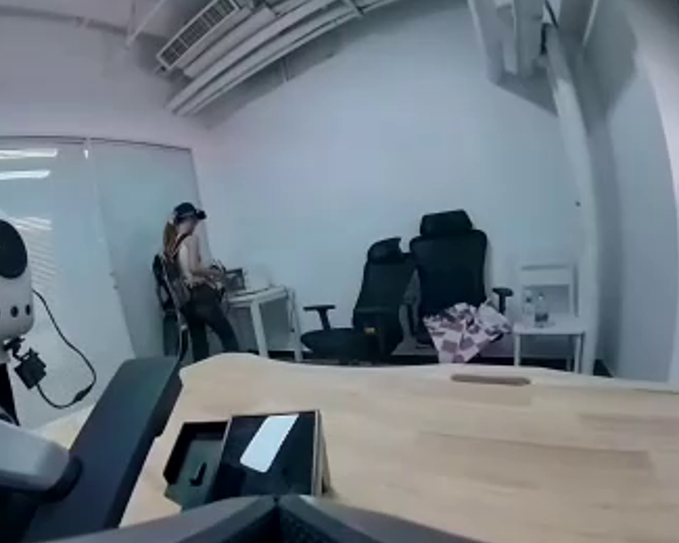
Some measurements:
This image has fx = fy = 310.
I want to know how far the black handset at (120, 414) is from the camera. Use metres. Format: JSON
Answer:
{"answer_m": 0.13}
Checking: how far is the spot at (358, 222) from my camera right now in metres? Format: JSON
Answer:
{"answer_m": 2.63}
Work out how far the spot at (203, 197) is from the camera's viewpoint. Use metres. Format: JSON
Answer:
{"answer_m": 3.34}
What's the depth to the spot at (232, 99) in metres? Format: JSON
Answer:
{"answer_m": 3.14}
What's the length of the vector from the black handset at (120, 414) to the spot at (341, 337) in metres? Format: JSON
Answer:
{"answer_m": 1.98}
Give the depth of the spot at (324, 109) relative to the camera. Use metres. Format: JSON
Answer:
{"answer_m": 2.70}
Please tell me the depth of the spot at (216, 282) as seen from the camera. Use metres. Format: JSON
Answer:
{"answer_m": 2.38}
How far would I have to move to get from the spot at (324, 109) to the spot at (358, 222) in a straight line in metres? Format: JSON
Answer:
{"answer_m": 1.03}
